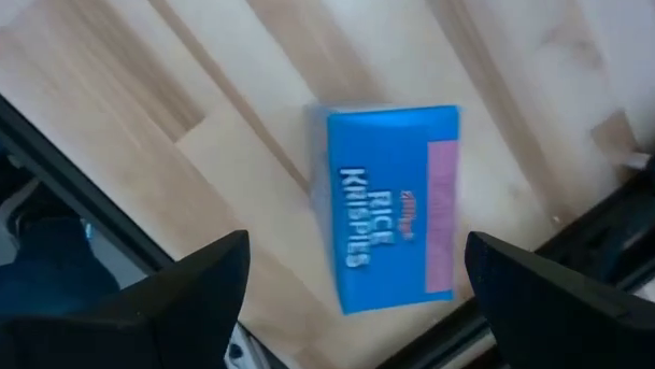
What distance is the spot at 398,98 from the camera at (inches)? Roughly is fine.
9
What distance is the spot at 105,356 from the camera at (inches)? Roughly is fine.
2
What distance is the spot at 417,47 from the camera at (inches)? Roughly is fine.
9
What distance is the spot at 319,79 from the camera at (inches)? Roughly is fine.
9
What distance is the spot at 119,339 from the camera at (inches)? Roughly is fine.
2
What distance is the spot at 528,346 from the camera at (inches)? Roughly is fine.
3
